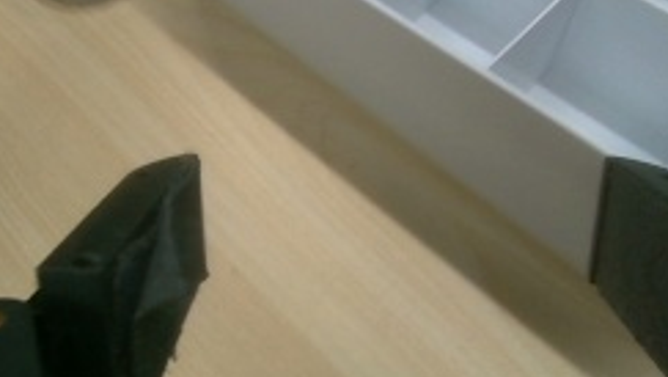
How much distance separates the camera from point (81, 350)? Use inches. 2.7 in from the camera.
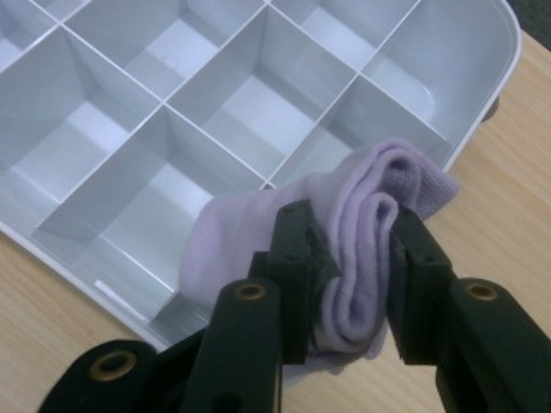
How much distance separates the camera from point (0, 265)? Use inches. 8.3 in from the camera.
